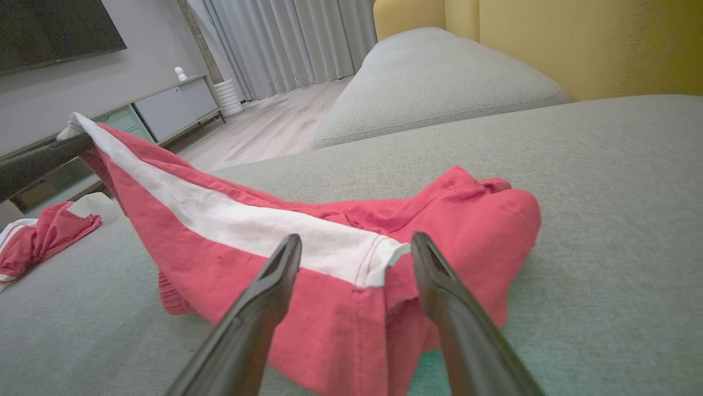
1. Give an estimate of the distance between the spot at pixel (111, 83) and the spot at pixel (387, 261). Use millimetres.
3081
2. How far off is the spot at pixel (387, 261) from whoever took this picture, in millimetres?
122
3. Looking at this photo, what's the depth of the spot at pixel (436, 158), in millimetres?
291
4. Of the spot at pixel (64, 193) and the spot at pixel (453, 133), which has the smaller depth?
spot at pixel (453, 133)
